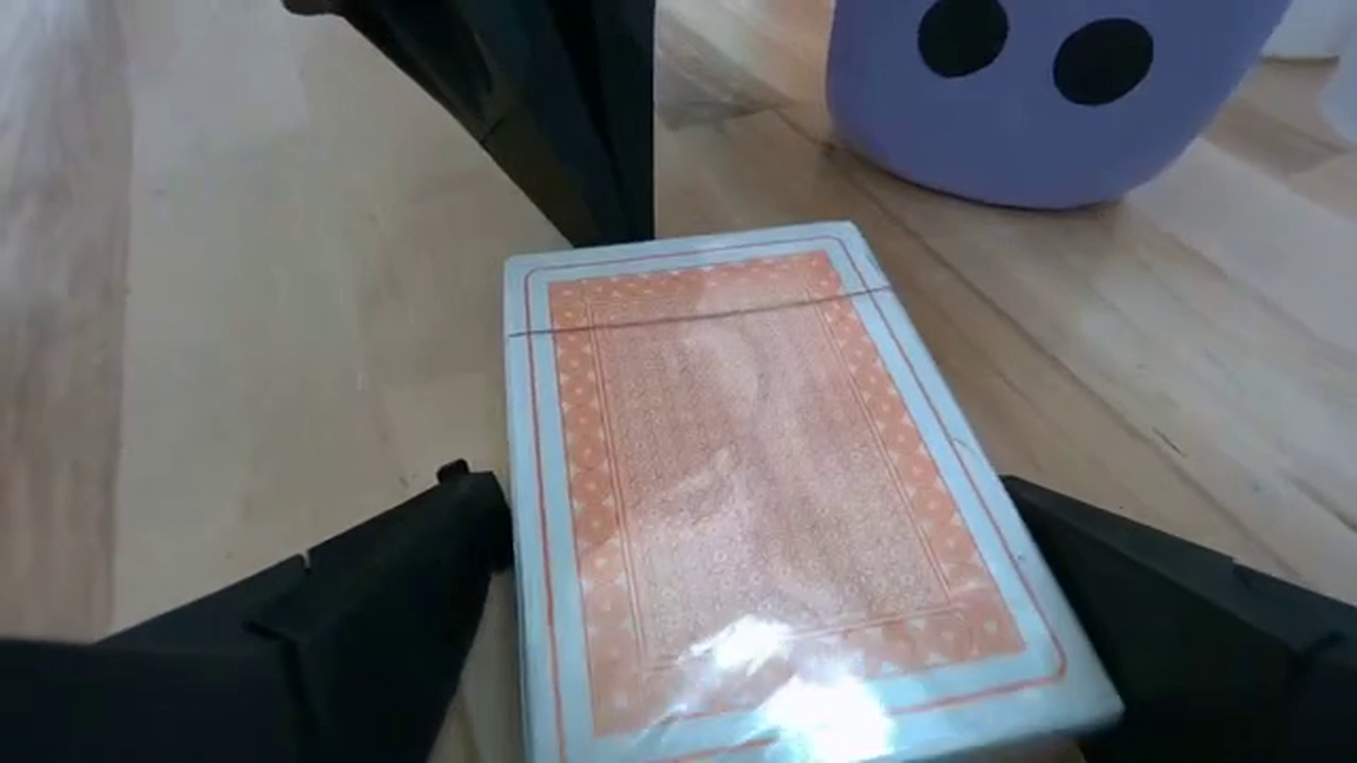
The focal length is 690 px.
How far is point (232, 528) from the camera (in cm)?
9.6
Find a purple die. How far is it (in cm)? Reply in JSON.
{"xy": [1025, 102], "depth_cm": 13.6}
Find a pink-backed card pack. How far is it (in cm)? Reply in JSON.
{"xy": [794, 605], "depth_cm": 7.5}
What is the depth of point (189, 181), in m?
0.148
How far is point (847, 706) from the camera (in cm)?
6.9
